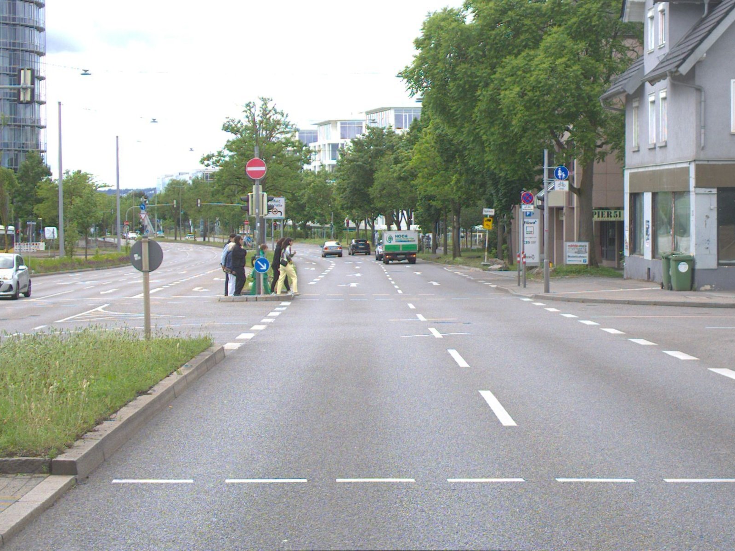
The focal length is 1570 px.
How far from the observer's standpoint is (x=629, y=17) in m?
58.1

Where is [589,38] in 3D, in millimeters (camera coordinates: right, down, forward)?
(8416, -8937, 59527)

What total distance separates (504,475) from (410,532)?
2203 mm

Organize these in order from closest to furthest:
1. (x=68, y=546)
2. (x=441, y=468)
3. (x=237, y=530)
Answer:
(x=68, y=546), (x=237, y=530), (x=441, y=468)

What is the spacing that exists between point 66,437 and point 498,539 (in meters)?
3.51

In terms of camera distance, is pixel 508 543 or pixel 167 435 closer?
pixel 508 543

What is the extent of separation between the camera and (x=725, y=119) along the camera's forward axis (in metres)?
43.4

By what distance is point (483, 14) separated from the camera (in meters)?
61.5

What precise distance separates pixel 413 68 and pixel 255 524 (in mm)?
56056

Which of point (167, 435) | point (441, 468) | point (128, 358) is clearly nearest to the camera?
point (441, 468)

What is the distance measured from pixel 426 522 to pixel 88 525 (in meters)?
1.85

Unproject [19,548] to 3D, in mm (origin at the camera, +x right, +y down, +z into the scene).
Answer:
(-1725, 1347, 7844)

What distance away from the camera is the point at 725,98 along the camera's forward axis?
4340 centimetres

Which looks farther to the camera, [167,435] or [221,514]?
[167,435]

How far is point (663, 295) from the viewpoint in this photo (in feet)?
135

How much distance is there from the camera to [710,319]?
3200 cm

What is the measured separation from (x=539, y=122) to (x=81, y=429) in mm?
49566

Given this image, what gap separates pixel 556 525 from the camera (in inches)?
338

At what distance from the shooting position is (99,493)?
31.7ft

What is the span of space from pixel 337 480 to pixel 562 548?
8.37ft

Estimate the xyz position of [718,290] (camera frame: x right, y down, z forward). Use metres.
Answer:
(9.72, 0.42, 43.47)

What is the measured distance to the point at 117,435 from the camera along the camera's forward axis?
11404 mm

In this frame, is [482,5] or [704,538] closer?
[704,538]
